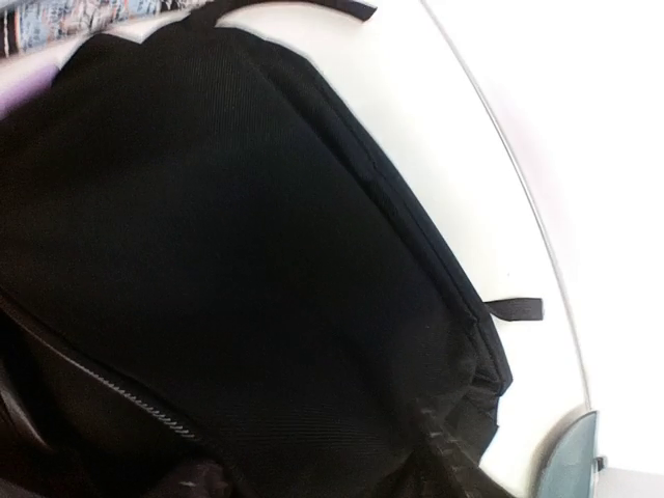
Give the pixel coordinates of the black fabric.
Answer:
[229, 229]

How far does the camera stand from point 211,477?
2.84 inches
